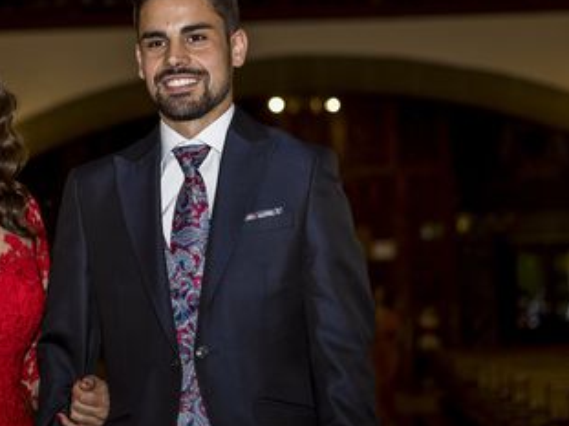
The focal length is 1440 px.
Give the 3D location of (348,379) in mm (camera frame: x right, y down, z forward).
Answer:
(112, 293, 2572)

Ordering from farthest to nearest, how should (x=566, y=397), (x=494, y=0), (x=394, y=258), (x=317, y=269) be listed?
(x=394, y=258) > (x=494, y=0) > (x=566, y=397) > (x=317, y=269)

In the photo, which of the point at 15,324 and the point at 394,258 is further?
the point at 394,258

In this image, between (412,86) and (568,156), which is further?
(568,156)

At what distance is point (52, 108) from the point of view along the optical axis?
14.2 metres

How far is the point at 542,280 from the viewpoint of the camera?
20339 millimetres

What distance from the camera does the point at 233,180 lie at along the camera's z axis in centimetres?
271

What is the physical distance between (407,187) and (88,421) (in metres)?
16.3

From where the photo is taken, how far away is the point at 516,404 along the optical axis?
955 centimetres

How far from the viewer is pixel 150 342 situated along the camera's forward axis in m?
2.65

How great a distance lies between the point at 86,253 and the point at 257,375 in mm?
435

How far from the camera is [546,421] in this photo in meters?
8.43

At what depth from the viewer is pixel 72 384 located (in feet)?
8.91

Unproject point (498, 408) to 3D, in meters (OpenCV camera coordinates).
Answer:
(1.52, 1.40, 10.51)

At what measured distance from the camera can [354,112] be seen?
61.9ft

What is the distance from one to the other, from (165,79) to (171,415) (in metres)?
0.62

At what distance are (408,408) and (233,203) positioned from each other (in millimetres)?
14188

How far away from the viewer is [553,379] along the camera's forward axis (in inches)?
326

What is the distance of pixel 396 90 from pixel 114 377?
12.5 metres

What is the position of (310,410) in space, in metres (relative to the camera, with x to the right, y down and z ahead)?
(0.05, 0.36, 2.65)

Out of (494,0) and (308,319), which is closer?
(308,319)

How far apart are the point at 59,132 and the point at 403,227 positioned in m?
5.82

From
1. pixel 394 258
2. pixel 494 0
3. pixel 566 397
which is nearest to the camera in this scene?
pixel 566 397
